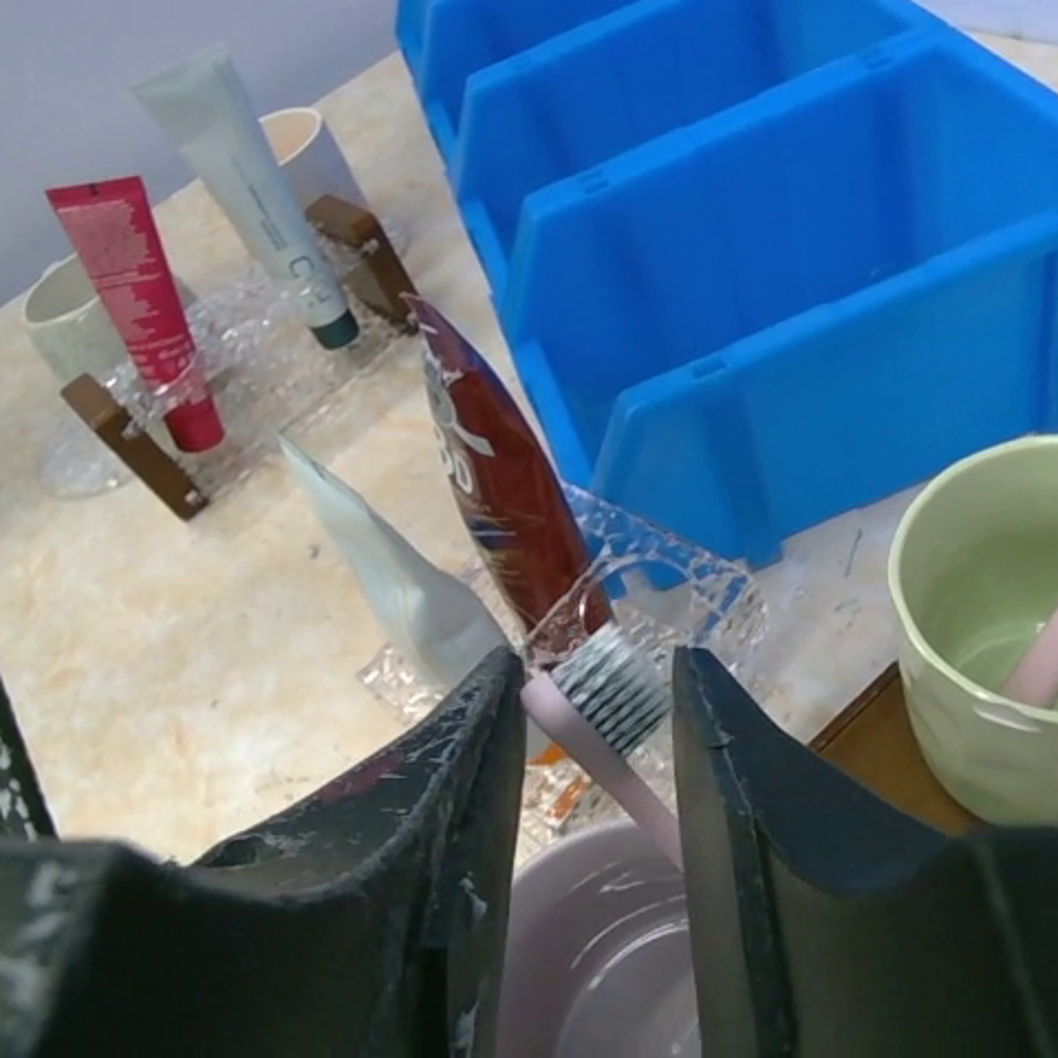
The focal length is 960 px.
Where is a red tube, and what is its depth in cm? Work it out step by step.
Position in the image: (104, 214)
Opposite edges: (91, 183), (219, 439)
Apparent size = √((219 - 91)² + (439 - 183)²) = 286 px
Physical size ≈ 14.5 cm
Distance from the camera = focal length × physical size / apparent size = 960 × 14.5 / 286 = 48.7 cm
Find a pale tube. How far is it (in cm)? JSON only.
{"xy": [197, 100], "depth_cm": 46.9}
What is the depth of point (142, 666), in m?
0.472
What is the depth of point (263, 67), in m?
0.881
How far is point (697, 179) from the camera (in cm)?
42.2
